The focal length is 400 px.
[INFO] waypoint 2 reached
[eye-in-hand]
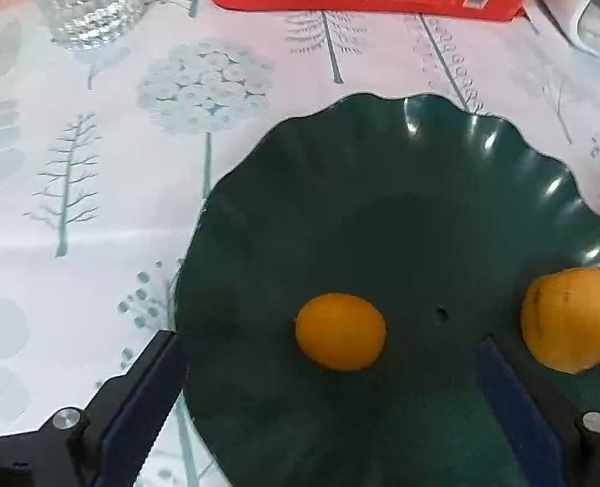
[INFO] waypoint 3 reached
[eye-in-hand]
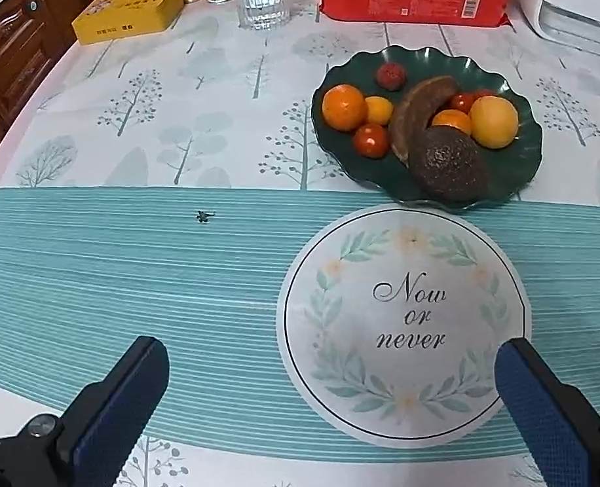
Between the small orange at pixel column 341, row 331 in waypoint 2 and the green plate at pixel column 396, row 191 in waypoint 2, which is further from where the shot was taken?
green plate
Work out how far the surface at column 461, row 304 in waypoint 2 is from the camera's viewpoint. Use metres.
0.187
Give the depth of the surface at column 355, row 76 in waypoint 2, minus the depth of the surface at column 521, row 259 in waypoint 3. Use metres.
-0.067
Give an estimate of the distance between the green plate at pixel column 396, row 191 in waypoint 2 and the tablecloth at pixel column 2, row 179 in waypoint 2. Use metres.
0.235
